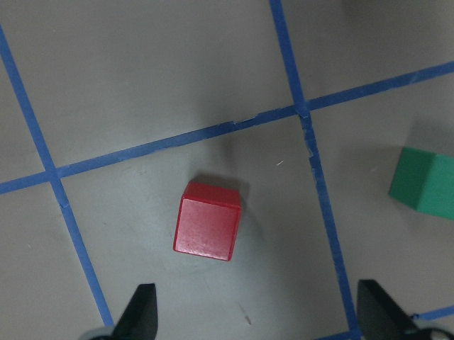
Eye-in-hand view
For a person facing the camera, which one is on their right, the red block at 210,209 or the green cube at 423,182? the red block
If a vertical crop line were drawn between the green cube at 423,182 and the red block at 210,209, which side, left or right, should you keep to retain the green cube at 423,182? right
